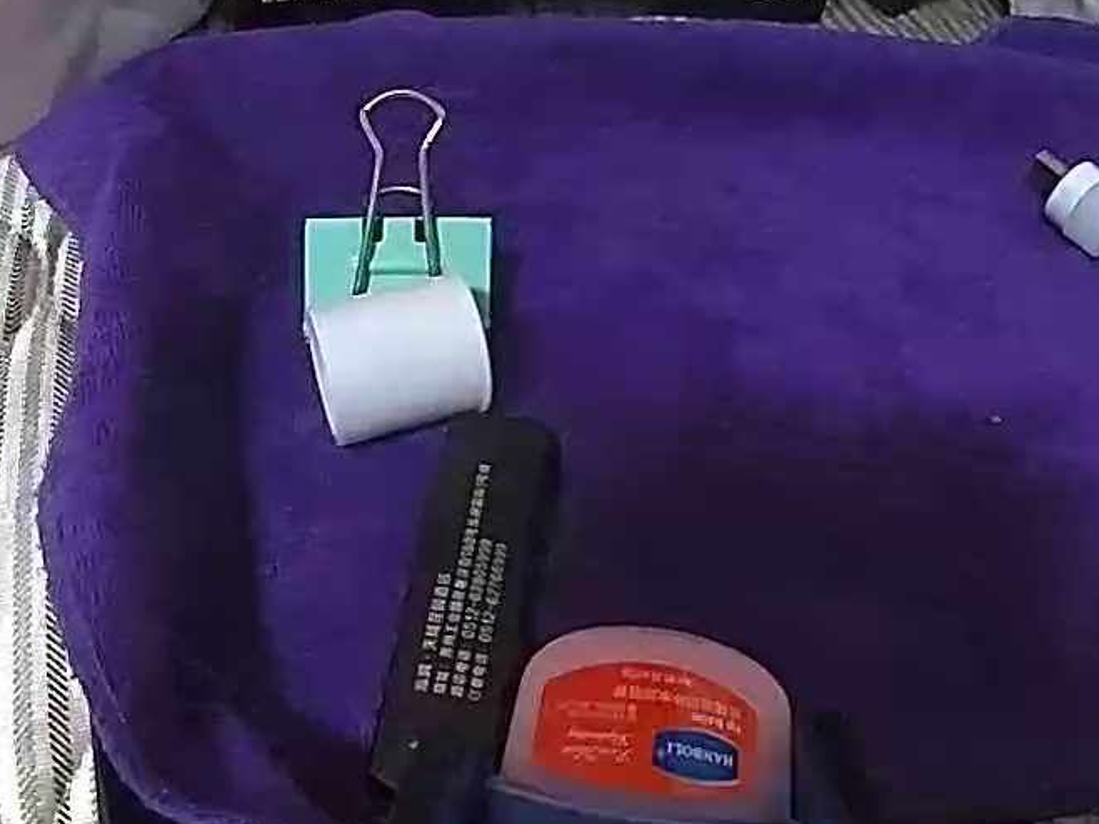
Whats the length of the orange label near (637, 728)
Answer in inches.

1.0 inches

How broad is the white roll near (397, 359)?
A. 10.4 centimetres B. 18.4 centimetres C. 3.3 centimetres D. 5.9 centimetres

C

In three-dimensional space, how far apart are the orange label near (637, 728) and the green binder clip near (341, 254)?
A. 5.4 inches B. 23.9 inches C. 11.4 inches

A

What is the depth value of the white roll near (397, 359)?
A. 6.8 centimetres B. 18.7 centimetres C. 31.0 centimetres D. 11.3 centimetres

B

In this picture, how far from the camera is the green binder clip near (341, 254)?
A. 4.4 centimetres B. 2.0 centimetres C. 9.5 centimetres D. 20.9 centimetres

D

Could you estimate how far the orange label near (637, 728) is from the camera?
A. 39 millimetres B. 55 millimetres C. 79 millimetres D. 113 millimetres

D

